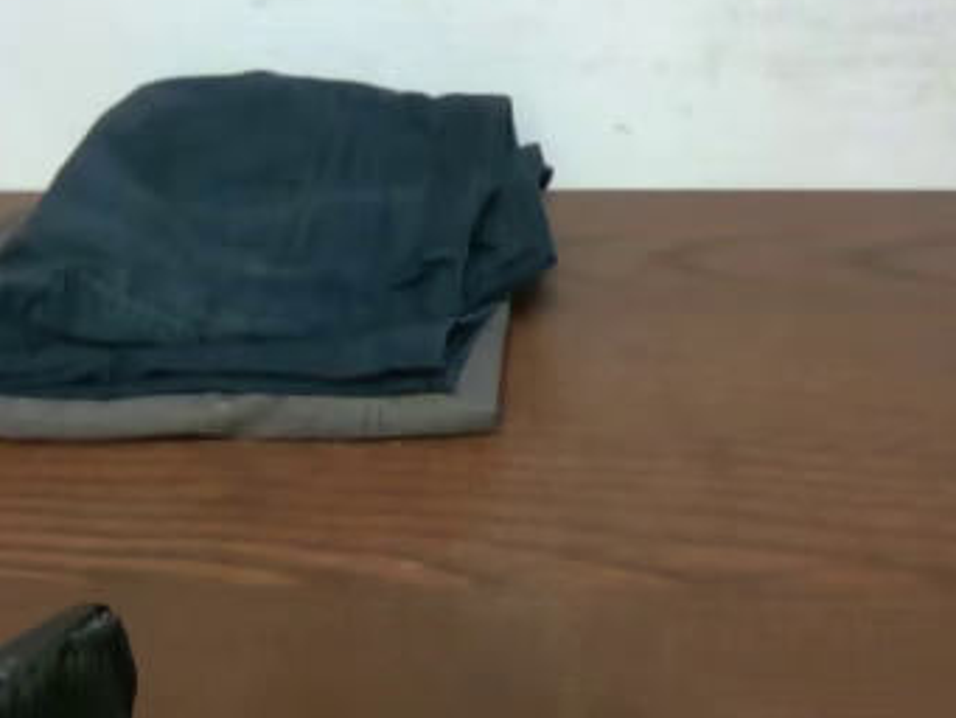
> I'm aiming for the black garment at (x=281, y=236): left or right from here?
Left
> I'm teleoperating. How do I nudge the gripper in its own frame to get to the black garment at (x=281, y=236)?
Left: 14.0 cm, down: 8.6 cm, forward: 35.4 cm
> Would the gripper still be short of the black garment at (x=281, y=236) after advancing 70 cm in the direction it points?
No
